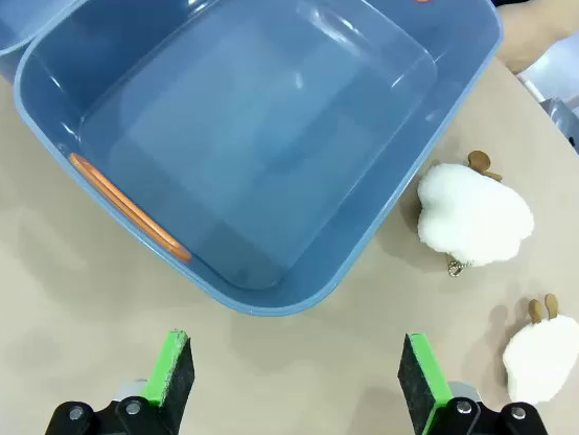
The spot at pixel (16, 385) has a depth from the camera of 20.2 cm.
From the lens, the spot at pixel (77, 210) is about 23.6 cm away.
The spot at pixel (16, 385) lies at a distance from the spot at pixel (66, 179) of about 15.6 cm.
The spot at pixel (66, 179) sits 23.9 cm from the camera.
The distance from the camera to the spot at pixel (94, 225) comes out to 23.7 cm.
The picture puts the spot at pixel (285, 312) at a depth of 15.6 cm.
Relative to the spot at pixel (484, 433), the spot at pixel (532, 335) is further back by 15.6 cm.
